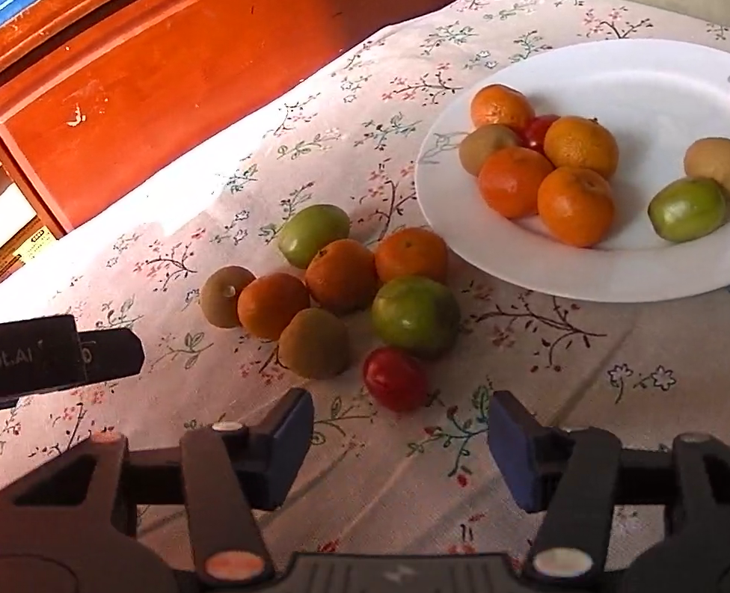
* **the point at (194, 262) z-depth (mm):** 308
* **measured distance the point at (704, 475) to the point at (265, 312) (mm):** 183
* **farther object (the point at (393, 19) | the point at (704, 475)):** point at (393, 19)
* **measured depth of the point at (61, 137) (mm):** 374
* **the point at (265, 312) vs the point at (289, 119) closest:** point at (265, 312)
